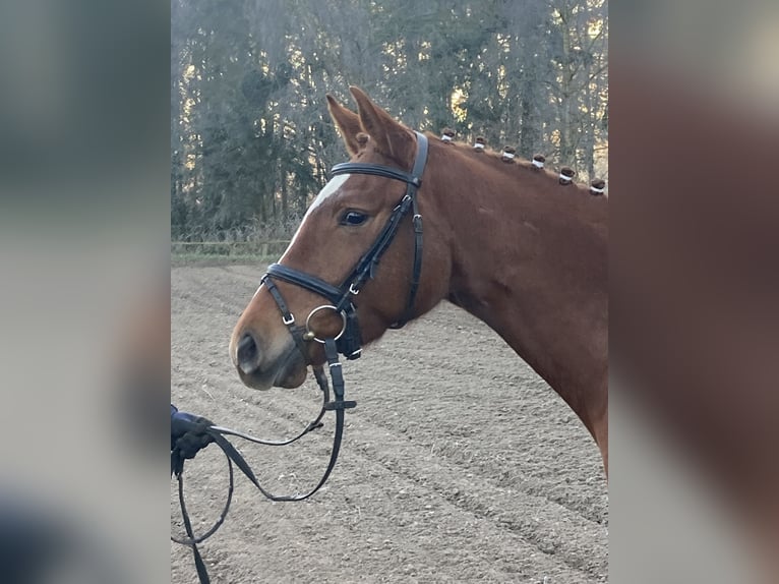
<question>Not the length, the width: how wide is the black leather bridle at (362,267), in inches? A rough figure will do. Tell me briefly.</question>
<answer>The breadth of the black leather bridle at (362,267) is about 12in.</answer>
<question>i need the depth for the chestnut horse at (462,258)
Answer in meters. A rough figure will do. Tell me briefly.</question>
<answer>From the viewpoint of this photo, the chestnut horse at (462,258) is 2.00m away.</answer>
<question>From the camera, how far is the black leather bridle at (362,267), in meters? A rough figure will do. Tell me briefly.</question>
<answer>The distance from the camera to the black leather bridle at (362,267) is 2.00m.</answer>
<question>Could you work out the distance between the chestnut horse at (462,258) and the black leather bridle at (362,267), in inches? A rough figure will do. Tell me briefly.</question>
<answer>Going straight from the chestnut horse at (462,258) to the black leather bridle at (362,267) covers 8in.</answer>
